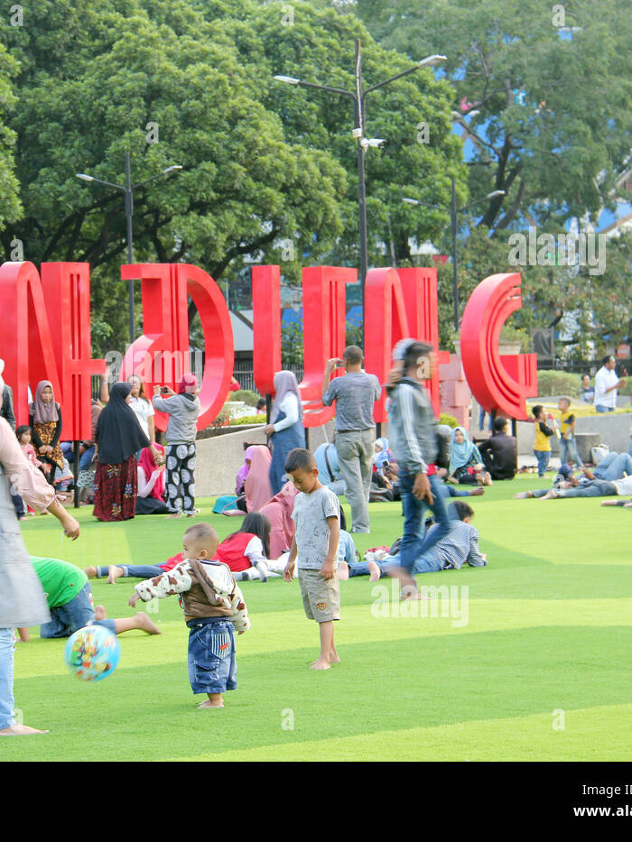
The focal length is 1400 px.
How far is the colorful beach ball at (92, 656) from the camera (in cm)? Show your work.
Opposite edges: (64, 653), (121, 653)
True span ≈ 27.8 cm
Apparent span = 121 - 64 = 57 px
Distance from the camera = focal length × true span / apparent span = 1400 × 27.8 / 57 = 682.8 cm
